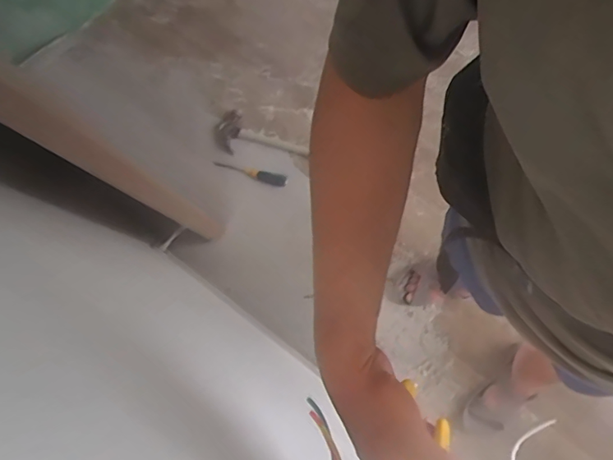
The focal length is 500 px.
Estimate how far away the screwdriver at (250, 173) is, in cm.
138.3
